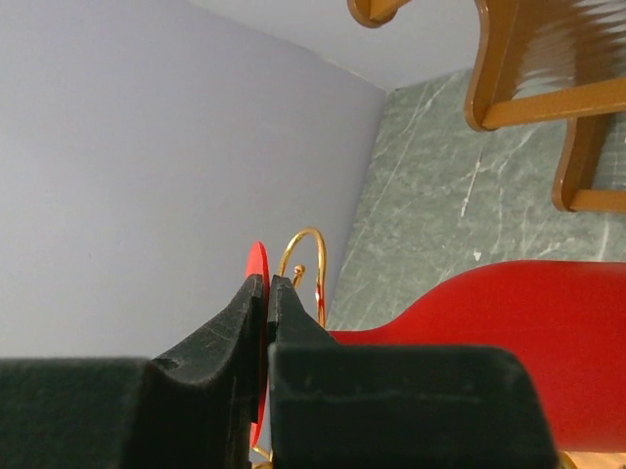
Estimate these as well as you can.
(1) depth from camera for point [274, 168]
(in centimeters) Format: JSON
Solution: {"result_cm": 78.9}
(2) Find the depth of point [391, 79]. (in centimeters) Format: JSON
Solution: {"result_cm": 80.3}
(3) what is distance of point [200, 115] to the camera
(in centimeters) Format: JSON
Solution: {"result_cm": 72.0}
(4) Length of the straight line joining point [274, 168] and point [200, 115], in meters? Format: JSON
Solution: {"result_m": 0.163}
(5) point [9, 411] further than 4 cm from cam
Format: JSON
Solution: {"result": false}
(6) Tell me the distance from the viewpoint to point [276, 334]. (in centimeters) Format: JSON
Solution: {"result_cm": 8.9}
